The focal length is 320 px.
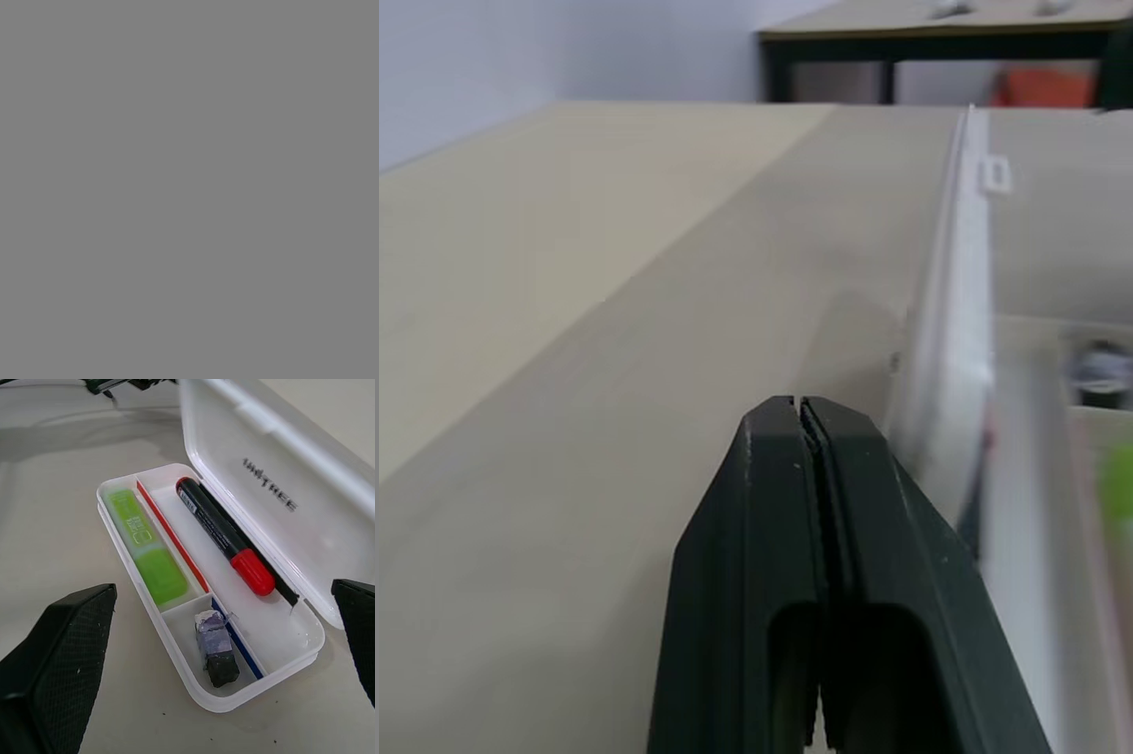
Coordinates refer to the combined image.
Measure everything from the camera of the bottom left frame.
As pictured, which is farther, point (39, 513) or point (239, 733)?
point (39, 513)

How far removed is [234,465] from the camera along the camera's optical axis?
0.819ft

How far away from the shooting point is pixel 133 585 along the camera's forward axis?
232mm

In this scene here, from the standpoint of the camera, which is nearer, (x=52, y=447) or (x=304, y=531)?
(x=304, y=531)

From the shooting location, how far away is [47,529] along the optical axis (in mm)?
266

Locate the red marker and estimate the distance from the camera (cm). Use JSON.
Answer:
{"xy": [221, 537], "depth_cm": 24.2}

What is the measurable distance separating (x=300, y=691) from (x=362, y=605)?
11.7cm

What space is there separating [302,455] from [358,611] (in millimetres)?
118

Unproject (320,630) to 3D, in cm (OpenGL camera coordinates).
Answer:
(8.2, -4.0, -19.7)

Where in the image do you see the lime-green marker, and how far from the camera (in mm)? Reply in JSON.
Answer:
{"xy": [145, 545], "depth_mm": 239}

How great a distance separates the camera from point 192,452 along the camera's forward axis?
28.6cm

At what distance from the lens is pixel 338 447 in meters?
0.366

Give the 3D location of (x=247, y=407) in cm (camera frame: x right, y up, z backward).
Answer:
(3.8, 10.1, -20.1)

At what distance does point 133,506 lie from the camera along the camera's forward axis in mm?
263

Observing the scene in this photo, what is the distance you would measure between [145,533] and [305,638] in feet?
0.443

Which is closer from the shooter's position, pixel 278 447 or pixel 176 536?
pixel 278 447

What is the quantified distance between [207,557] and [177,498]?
0.076 metres

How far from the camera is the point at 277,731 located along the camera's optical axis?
0.550 ft

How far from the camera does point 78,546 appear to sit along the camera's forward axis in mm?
256
